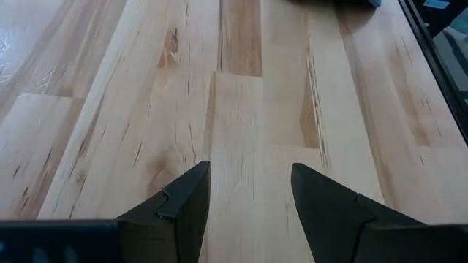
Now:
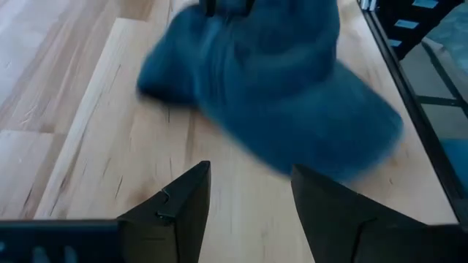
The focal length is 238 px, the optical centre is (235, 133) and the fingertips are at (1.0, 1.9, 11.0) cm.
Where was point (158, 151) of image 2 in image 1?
[178, 117]
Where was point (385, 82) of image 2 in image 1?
[417, 61]
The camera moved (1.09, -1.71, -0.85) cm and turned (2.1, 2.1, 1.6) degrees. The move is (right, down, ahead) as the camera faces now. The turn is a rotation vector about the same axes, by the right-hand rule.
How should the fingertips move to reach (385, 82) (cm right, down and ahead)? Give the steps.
In image 1: (417, 61)
Lens distortion: small
Corrected for the turn = (417, 61) rotated by (-2.1, -2.1, -1.6) degrees = (400, 67)
Shift in x = 400 - 385 = 15 px
Pixels from centre = 400 - 235 = 165 px
Depth = (focal length * move right - pixels from centre * move ahead) / shift = (238 * 1.09 - 165 * (-0.85)) / 15 = (259.42 - (-140.25)) / 15 = 399.67 / 15 = 26.6 cm
Right of the camera ≈ 17.0 cm
Down from the camera ≈ -5.9 cm
From the fingertips = (right, down, depth) - fingertips = (17.0, -5.9, 26.6) - (1.0, 1.9, 11.0) = (16.0, -7.8, 15.6) cm
Would the fingertips close on that exact spot? no
